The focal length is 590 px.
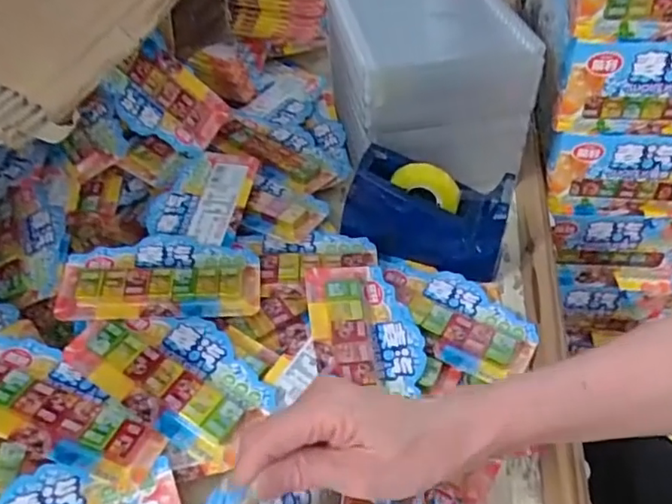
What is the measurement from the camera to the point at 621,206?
58.2cm

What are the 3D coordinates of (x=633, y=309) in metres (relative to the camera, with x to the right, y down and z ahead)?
(0.328, 0.063, 0.654)

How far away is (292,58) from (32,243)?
0.372m

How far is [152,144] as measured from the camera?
1.863ft

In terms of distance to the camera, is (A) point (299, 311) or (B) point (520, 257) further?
(B) point (520, 257)

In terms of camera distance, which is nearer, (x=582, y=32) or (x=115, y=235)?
(x=582, y=32)

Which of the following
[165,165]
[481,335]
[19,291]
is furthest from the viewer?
[165,165]

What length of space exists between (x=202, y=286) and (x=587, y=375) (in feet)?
0.884

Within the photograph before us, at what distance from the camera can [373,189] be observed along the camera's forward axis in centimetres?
48.6

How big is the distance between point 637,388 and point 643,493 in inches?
7.11

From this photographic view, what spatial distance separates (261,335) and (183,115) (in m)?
0.234

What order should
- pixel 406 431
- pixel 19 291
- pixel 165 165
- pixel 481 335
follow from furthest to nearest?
pixel 165 165
pixel 19 291
pixel 481 335
pixel 406 431

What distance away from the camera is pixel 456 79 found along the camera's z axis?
477mm

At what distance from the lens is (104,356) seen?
407 millimetres

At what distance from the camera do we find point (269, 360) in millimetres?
429

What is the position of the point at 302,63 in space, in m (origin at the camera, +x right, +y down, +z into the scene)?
(-0.041, -0.228, 0.719)

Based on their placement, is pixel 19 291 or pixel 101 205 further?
pixel 101 205

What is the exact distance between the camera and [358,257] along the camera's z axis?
48.8 cm

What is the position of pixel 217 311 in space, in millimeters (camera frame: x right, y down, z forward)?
(-88, 44, 441)

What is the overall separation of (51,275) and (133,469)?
0.211 meters

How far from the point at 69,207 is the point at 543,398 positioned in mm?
435

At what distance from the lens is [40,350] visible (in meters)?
0.413

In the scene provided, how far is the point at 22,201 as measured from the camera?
545 millimetres
